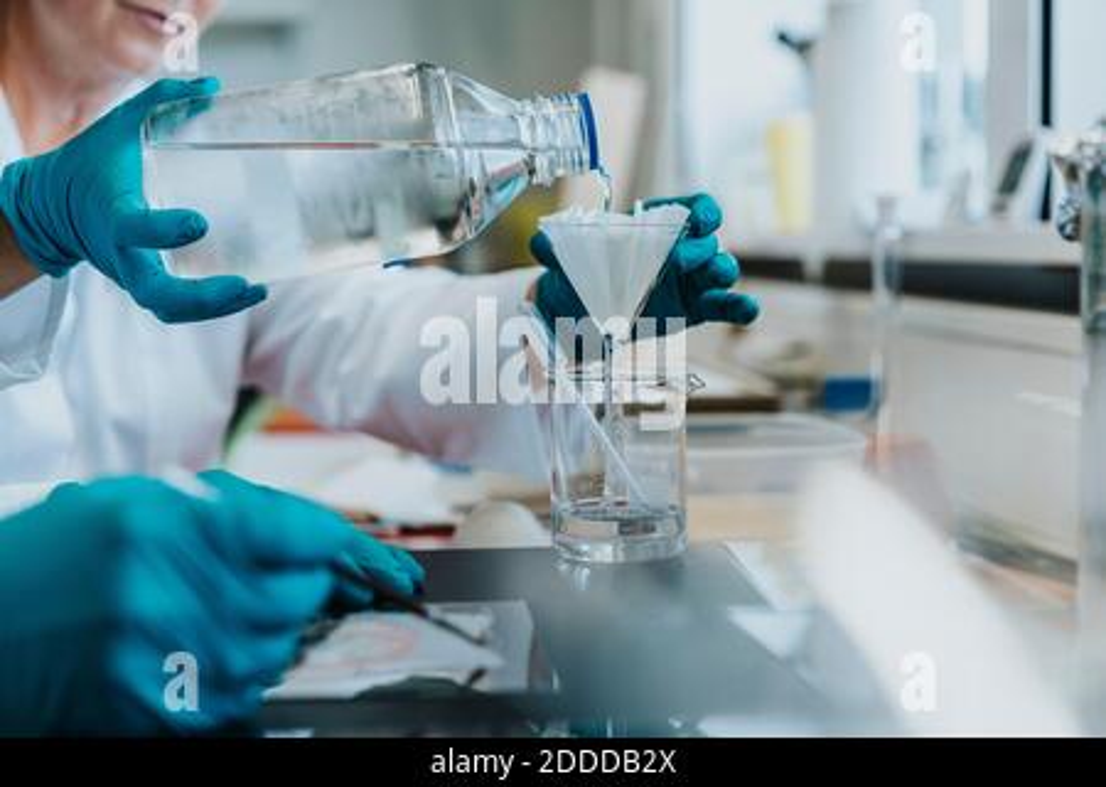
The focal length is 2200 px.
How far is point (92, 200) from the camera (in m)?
1.073
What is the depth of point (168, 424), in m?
1.609
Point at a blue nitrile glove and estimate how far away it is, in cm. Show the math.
Location: (677, 284)
Opposite edges: (539, 286), (738, 271)
Span in the image = √((738 − 539)² + (286 − 271)²) = 200 px
Physical span ≈ 10.6 cm
Distance = focal length × physical span / span in the image = 2200 × 10.6 / 200 = 116.6 cm
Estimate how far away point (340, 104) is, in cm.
108.4
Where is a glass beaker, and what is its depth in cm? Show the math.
Location: (618, 466)
Opposite edges: (618, 375), (623, 561)
Span in the image = √((623 − 618)² + (561 − 375)²) = 186 px
Physical span ≈ 9.4 cm
Distance = focal length × physical span / span in the image = 2200 × 9.4 / 186 = 111.2 cm
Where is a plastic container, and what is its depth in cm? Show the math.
Location: (355, 168)
Opposite edges: (148, 193), (596, 138)
Span in the image = √((596 − 148)² + (193 − 138)²) = 451 px
Physical span ≈ 22.2 cm
Distance = focal length × physical span / span in the image = 2200 × 22.2 / 451 = 108.3 cm
